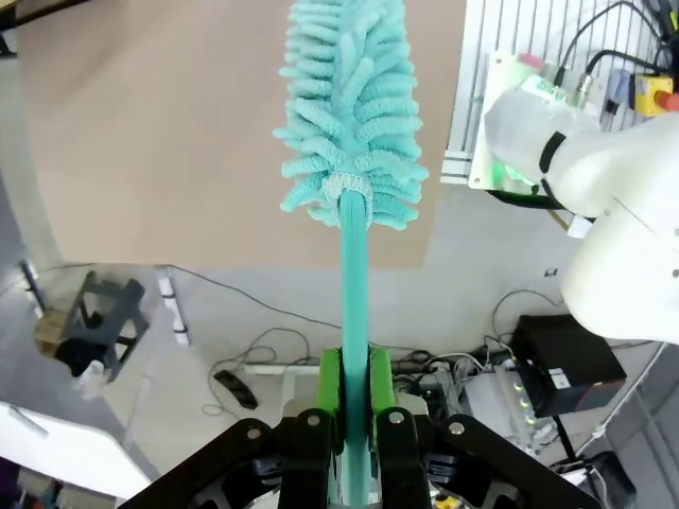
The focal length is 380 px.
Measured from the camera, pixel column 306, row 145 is 0.15 m away.
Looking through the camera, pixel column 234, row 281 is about 1.67 m away.
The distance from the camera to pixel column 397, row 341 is 1.88 m.
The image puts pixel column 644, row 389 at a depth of 2.43 m.
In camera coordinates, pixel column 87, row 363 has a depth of 1.28 m.
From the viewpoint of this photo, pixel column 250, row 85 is 0.41 m away.
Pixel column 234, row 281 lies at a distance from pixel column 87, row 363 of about 0.75 m.
